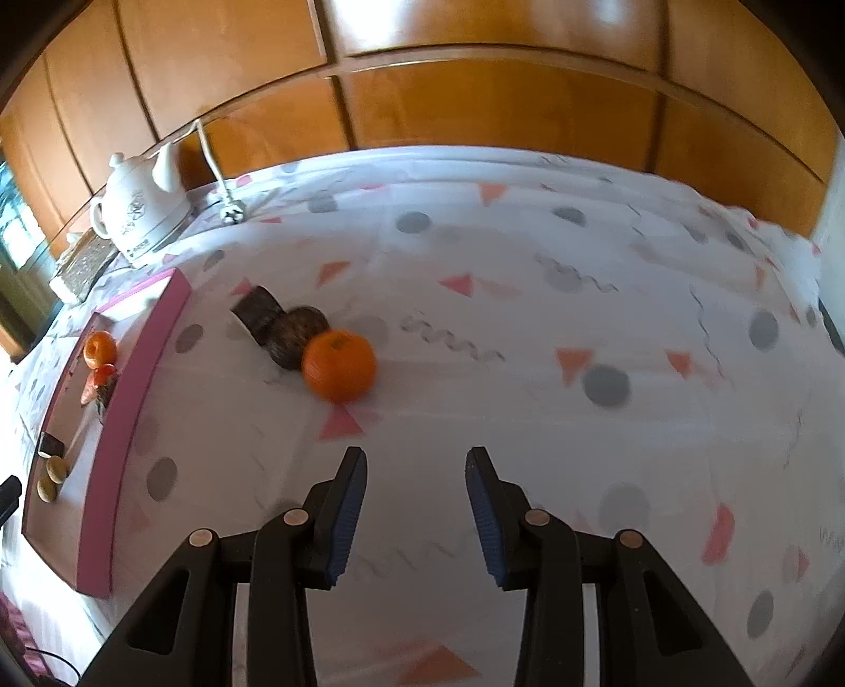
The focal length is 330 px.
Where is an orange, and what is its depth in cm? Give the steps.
Location: (338, 361)
Edge pixels: (303, 354), (374, 377)
Size in the image = sqrt((374 - 303)^2 + (377 - 354)^2) = 75 px
True size ≈ 3.8 cm
Distance from the camera = focal length * true size / size in the image = 330 * 3.8 / 75 = 16.7 cm
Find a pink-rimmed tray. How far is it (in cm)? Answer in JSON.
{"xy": [145, 308], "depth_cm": 26.7}
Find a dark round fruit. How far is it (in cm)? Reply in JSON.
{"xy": [291, 330], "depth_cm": 18.3}
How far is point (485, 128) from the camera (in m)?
0.30
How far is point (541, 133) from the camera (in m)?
0.29
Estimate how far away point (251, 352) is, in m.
0.21
